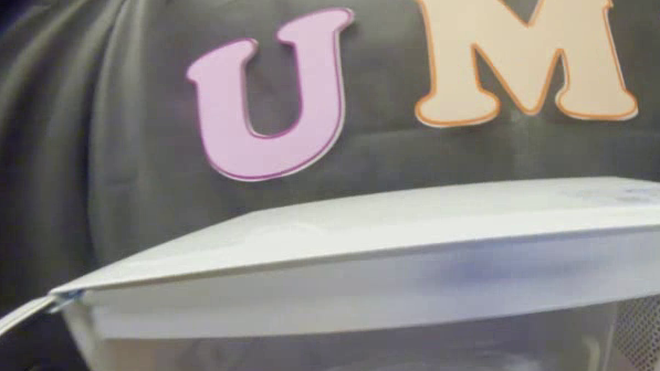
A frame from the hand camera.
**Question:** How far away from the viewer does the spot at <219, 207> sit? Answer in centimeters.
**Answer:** 58.3

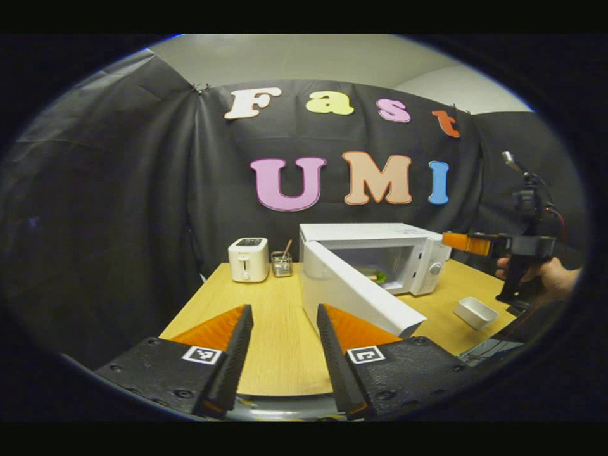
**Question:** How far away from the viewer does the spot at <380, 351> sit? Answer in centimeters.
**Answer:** 7.0

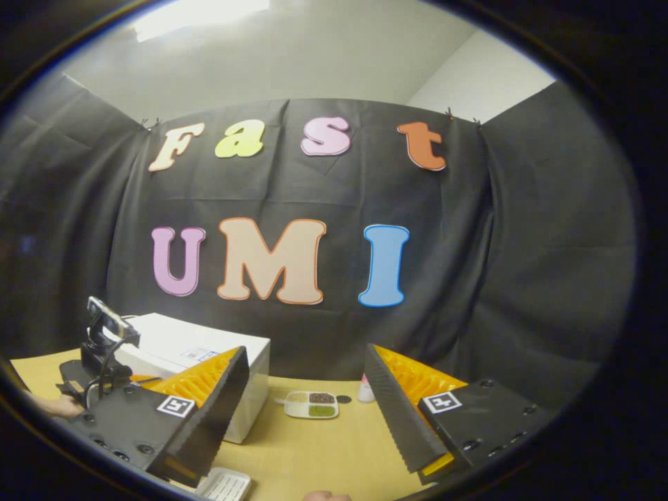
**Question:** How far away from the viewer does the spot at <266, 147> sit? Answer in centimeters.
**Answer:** 73.7

